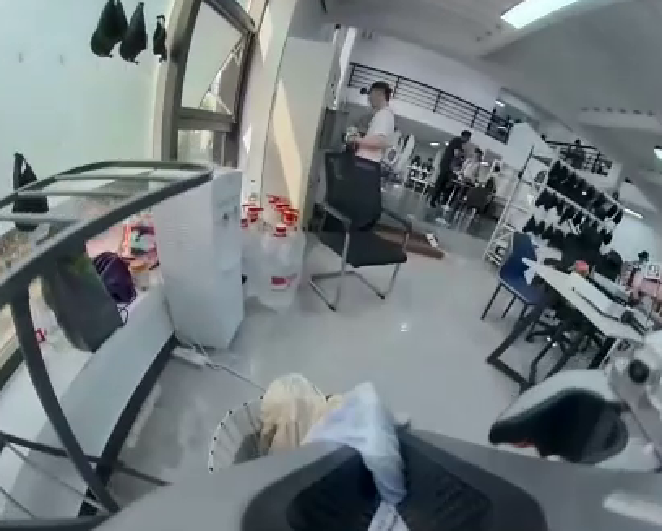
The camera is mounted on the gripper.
<question>Quick one: how much further out is pixel (227, 271) than the cloth at pixel (377, 461)?
(A) 0.75 meters
(B) 1.05 meters</question>
<answer>(B) 1.05 meters</answer>
<question>How far is pixel (227, 271) located from pixel (515, 382)?
(A) 1.08 meters
(B) 1.86 meters
(C) 0.62 meters</question>
<answer>(B) 1.86 meters</answer>
<question>Pixel (382, 208) is how far from pixel (239, 112)?
(A) 0.68 meters
(B) 0.32 meters
(C) 1.46 meters</question>
<answer>(C) 1.46 meters</answer>
<question>Pick the nearer of pixel (554, 247) and pixel (239, 112).
(A) pixel (239, 112)
(B) pixel (554, 247)</question>
<answer>(A) pixel (239, 112)</answer>
<question>I'd like the distance from the camera to pixel (573, 317).
(A) 1.34 meters
(B) 0.85 meters</question>
<answer>(A) 1.34 meters</answer>
<question>Tell me which of pixel (515, 382) and pixel (382, 208) sits nearer to the lens.
(A) pixel (382, 208)
(B) pixel (515, 382)</question>
<answer>(B) pixel (515, 382)</answer>
<question>Camera distance of pixel (518, 301)?
(A) 0.58 meters
(B) 0.92 meters
(C) 2.32 meters
(D) 1.46 meters</question>
<answer>(C) 2.32 meters</answer>
